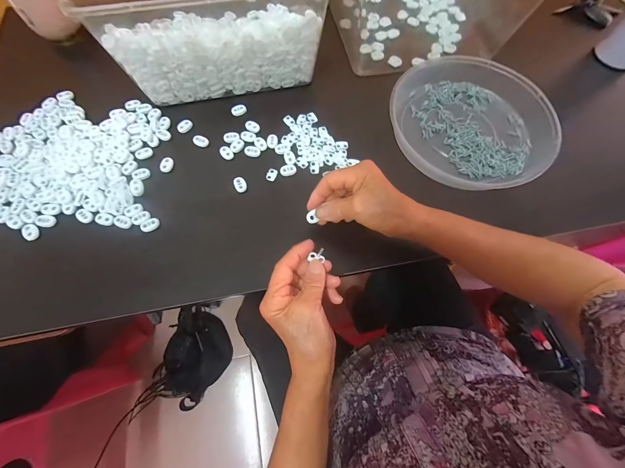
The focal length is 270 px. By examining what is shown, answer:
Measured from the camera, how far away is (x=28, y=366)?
24.81 inches

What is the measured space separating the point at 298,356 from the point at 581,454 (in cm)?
20.9

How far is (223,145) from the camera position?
0.39 meters

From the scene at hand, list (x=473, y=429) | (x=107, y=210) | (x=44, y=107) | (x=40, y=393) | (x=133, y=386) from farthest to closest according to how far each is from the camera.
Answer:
(x=133, y=386) → (x=40, y=393) → (x=44, y=107) → (x=107, y=210) → (x=473, y=429)

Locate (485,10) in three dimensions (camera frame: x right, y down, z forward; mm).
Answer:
(361, -464, 556)

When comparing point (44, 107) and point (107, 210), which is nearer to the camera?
point (107, 210)

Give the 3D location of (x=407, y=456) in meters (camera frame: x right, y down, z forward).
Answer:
(0.081, 0.191, 0.229)

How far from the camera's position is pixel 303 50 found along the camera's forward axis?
0.38 metres

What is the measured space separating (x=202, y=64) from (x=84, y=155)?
20.1 centimetres

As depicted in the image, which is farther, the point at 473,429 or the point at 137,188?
the point at 137,188

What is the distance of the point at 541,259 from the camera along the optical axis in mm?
264

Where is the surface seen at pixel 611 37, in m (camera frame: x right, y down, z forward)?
(0.527, -0.346, 0.471)

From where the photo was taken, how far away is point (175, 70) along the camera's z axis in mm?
362

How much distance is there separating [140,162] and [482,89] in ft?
1.79

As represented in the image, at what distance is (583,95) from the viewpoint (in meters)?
0.59

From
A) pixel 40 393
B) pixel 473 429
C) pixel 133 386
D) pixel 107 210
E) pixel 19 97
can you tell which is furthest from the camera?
pixel 133 386

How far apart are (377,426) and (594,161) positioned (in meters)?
0.80

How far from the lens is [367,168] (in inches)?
10.68

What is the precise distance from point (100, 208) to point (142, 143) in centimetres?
10.7

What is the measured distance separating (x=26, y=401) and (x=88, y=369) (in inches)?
7.56

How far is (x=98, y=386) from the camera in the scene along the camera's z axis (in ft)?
2.74

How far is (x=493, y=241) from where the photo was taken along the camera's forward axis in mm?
265

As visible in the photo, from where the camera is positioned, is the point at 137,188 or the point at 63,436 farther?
the point at 63,436
